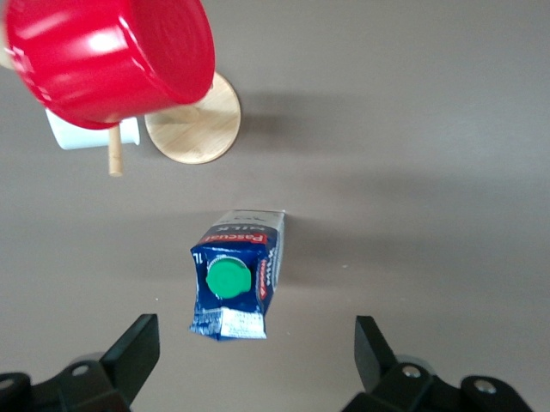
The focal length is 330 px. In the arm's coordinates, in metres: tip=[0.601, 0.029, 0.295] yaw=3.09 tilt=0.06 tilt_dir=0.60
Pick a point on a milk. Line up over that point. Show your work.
Milk: at (236, 278)
Spot straight below the gripper: (273, 259)
Error right in the picture ≈ -0.027 m
Error up in the picture ≈ -0.004 m
Picture right, in the arm's axes = (cos(yaw), sin(yaw)) = (cos(3.09), sin(3.09)) = (-0.999, 0.052)
Picture up, in the arm's axes = (-sin(yaw), cos(yaw)) = (-0.052, -0.999)
Move = error right * picture right + error up * picture up = -0.027 * (-0.999, 0.052) + (-0.004) * (-0.052, -0.999) = (0.027, 0.003) m
Target = tip + move = (0.601, 0.029) + (0.027, 0.003) = (0.628, 0.032) m
Length of the move = sqrt(0.027^2 + 0.003^2) = 0.027 m
Lined up before moving (within 0.02 m)? 0.027 >= 0.02, so no
